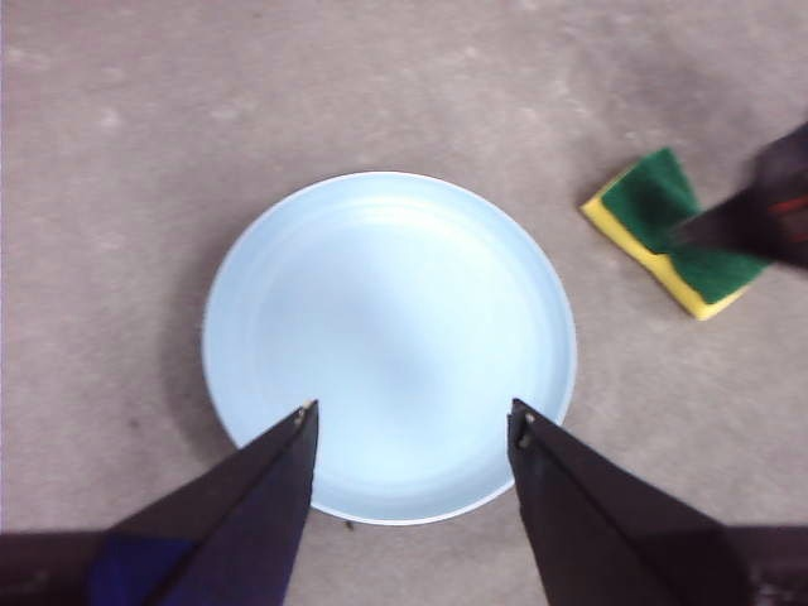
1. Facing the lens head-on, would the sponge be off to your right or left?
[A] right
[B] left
B
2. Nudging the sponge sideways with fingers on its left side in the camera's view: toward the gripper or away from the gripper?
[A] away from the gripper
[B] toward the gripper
A
